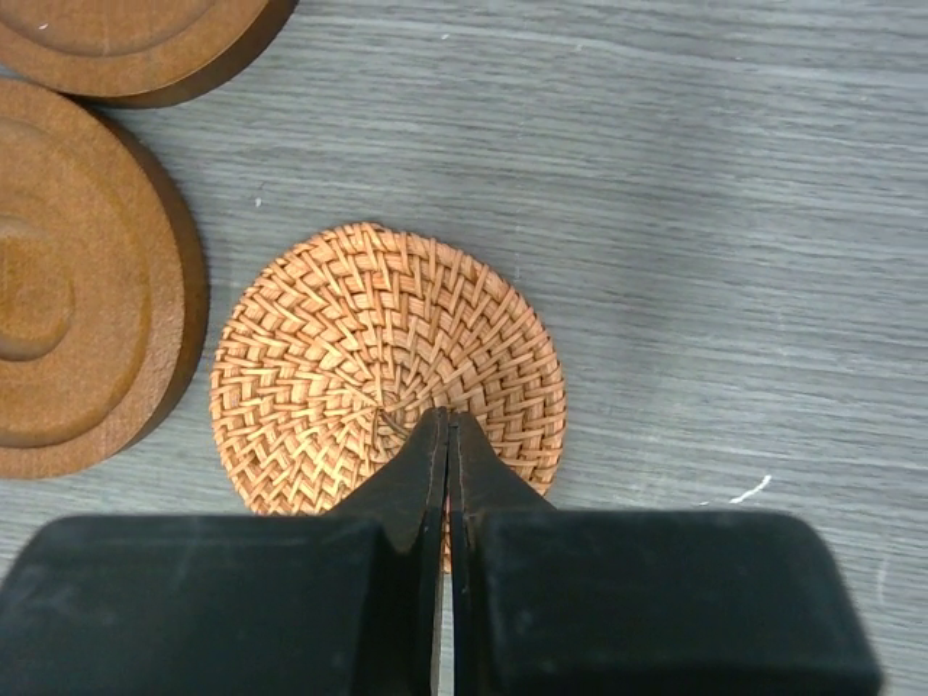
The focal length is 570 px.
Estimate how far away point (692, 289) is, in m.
0.147
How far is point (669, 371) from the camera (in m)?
0.151
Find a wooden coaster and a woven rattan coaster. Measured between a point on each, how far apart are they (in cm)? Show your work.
Wooden coaster: at (102, 260), depth: about 15.1 cm
Woven rattan coaster: at (374, 325), depth: about 15.1 cm
Gap in the image plane: about 7.6 cm
Depth gap = 15.1 - 15.1 = 0.0 cm
Straight-line distance = sqrt(gap in the image plane^2 + depth gap^2) = sqrt(7.6^2 + 0.0^2) = 7.6 cm
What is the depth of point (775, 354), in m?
0.148
